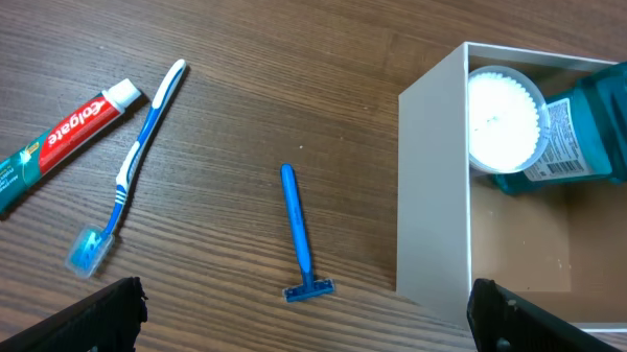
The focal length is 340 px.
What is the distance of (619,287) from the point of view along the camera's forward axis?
285mm

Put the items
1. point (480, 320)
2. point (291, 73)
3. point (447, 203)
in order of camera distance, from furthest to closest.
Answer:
1. point (291, 73)
2. point (447, 203)
3. point (480, 320)

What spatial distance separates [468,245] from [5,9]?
39.5 cm

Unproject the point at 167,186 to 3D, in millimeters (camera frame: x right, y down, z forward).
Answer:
(-121, 9, 278)

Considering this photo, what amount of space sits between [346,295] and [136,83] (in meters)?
0.255

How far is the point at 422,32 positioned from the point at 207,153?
24.0 cm

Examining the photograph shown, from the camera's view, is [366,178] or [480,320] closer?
[480,320]

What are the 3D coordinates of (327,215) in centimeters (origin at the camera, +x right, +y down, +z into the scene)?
(1.2, 3.5, 29.9)

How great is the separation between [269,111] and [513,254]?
0.267 meters

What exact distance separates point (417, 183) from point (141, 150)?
0.225 meters

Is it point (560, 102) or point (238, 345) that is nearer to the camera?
point (560, 102)

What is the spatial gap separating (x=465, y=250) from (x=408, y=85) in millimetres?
181

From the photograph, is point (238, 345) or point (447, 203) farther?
point (238, 345)

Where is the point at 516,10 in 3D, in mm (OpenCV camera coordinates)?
(218, -177, 364)

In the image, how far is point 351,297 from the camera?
0.966ft

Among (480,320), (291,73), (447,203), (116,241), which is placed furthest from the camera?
(291,73)

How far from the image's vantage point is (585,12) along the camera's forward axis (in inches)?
14.96

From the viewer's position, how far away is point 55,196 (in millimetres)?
261

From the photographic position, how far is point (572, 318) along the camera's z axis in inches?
9.48

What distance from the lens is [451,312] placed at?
217mm

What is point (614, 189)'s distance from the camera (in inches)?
11.91

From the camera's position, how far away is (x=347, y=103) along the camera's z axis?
0.315 metres

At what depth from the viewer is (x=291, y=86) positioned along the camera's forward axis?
12.10 inches
